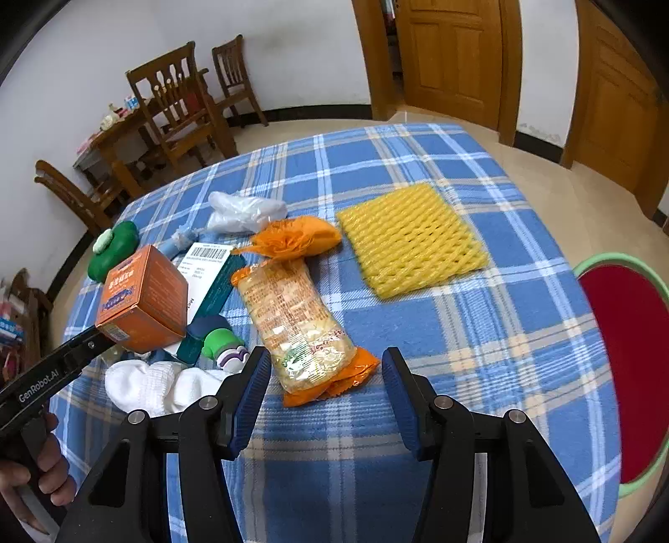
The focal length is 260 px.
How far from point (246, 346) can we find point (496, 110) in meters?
1.953

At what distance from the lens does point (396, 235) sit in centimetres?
15.5

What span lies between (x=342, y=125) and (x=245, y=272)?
72.27 inches

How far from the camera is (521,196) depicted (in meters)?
0.175

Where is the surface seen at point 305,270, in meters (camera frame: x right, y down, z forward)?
(-0.014, -0.010, 0.155)

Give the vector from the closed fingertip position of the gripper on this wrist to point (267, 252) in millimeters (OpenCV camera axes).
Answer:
(-37, -56, 17)

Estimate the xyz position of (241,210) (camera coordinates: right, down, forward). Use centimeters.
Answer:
(-6.8, -5.9, 18.7)

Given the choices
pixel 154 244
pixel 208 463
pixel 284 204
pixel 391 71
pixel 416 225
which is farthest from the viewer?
pixel 391 71

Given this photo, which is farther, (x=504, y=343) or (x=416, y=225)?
(x=416, y=225)

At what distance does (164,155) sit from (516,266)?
1480 millimetres

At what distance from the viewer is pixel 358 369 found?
4.57 inches

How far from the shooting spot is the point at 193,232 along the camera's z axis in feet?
0.717

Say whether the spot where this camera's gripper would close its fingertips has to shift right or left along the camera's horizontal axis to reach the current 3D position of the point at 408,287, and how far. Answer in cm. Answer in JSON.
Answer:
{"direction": "right", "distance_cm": 4.3}

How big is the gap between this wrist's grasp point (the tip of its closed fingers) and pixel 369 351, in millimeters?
21

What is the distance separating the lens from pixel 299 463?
0.107m

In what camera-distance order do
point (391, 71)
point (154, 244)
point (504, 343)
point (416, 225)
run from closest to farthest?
point (504, 343)
point (416, 225)
point (154, 244)
point (391, 71)

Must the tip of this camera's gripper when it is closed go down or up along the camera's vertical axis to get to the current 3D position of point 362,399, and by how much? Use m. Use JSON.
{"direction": "down", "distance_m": 0.021}

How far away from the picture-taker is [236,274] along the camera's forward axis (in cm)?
16.6

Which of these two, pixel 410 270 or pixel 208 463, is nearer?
pixel 208 463

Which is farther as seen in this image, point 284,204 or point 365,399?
point 284,204

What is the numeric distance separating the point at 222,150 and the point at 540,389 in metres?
1.733

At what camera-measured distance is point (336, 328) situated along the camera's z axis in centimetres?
12.6

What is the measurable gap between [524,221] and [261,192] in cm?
24.7

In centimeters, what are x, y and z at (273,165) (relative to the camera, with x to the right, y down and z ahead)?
(-6.6, -14.2, 27.6)

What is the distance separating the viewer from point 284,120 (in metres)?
1.889

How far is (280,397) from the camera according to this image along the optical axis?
130mm

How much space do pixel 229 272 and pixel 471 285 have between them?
16.2cm
